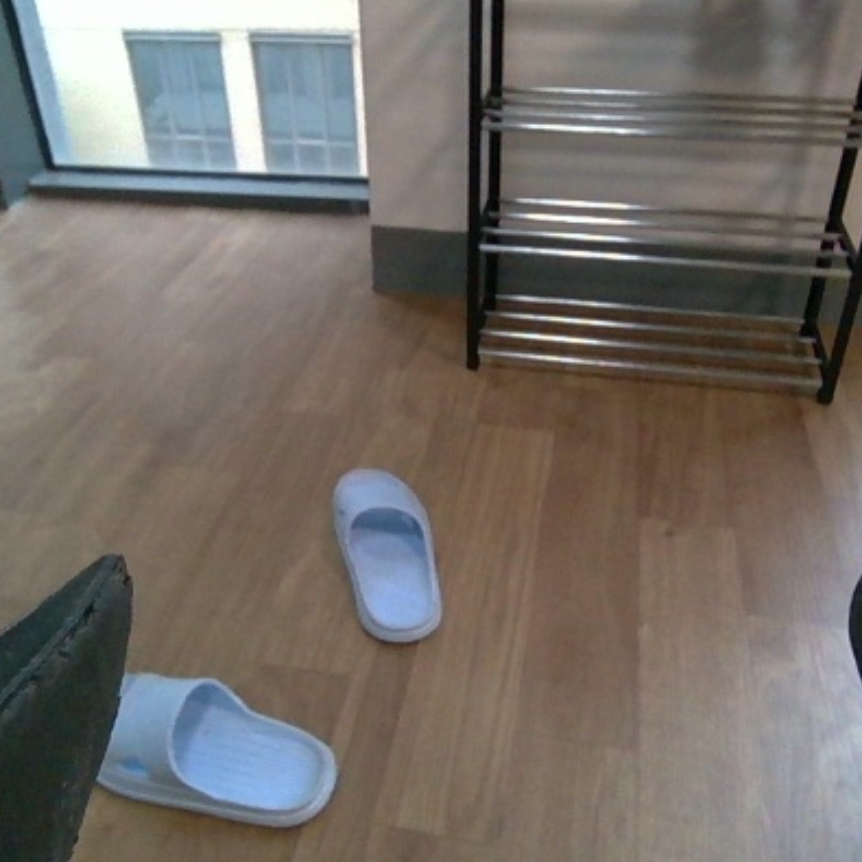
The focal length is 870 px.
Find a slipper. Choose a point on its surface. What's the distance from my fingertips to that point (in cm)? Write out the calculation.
Where the fingertips would meet: pixel (490, 587), depth ≈ 10.0 cm
Slipper: pixel (190, 751), depth ≈ 68.1 cm
Ahead = object depth − fingertip depth = 68.1 − 10.0 = 58.1 cm
Right of the fingertips ≈ -19.0 cm
Down from the fingertips ≈ 26.1 cm
Distance = √(ahead² + right² + down²) = √(58.1² + (-19.0)² + 26.1²) = 66.5 cm
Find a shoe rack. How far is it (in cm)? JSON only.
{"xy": [524, 328], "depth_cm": 127.7}
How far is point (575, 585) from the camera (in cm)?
84.9
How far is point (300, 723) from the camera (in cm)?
72.9
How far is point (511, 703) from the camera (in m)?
0.741
